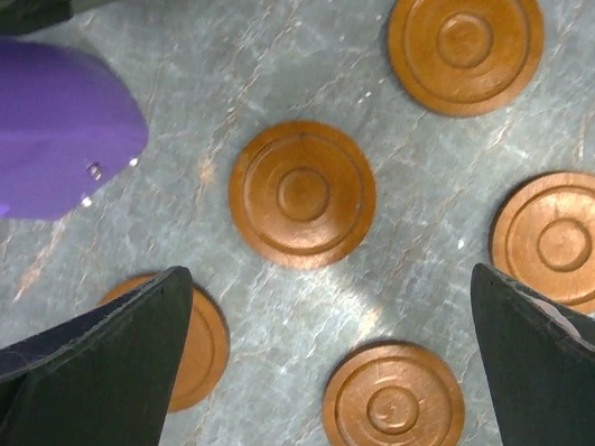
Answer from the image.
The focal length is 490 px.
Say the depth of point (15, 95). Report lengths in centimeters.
26.9 cm
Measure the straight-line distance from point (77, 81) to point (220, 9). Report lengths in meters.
0.113 m
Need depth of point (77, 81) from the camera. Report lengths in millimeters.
320 mm
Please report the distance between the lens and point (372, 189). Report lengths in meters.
0.353 m
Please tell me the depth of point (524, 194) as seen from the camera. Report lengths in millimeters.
340 mm
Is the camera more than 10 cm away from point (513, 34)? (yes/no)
Yes
